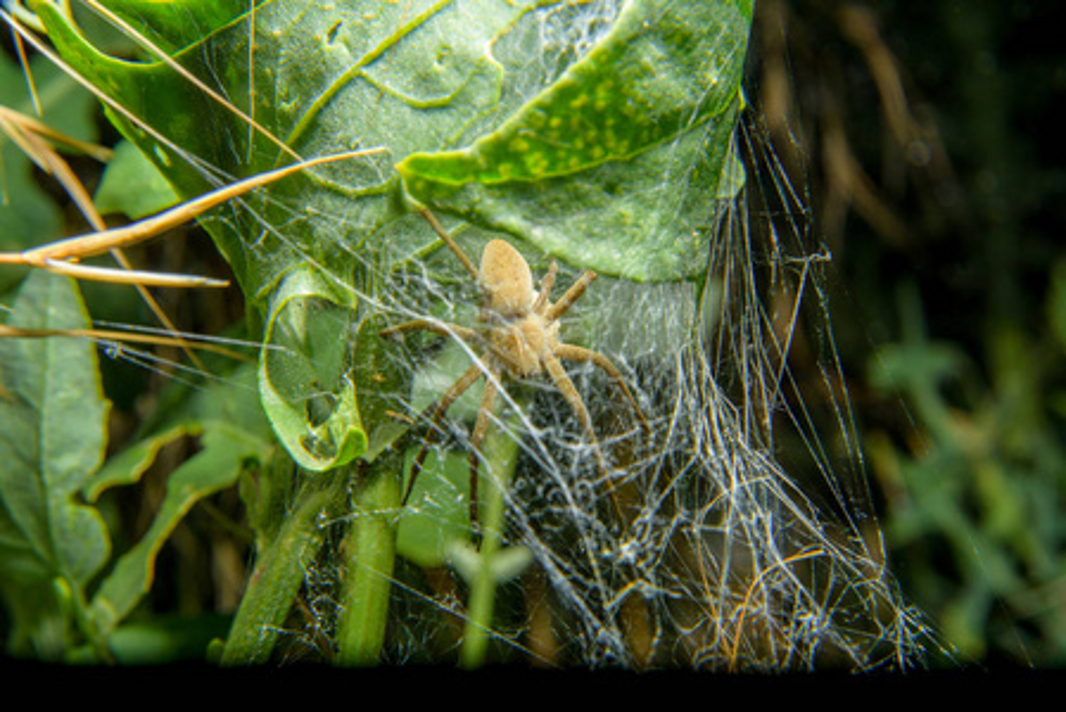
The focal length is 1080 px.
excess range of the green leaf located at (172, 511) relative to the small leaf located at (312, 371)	26mm
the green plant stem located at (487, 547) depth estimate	135mm
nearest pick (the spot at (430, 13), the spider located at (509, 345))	the spot at (430, 13)
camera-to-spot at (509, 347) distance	148mm
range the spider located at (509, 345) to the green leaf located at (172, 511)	53mm
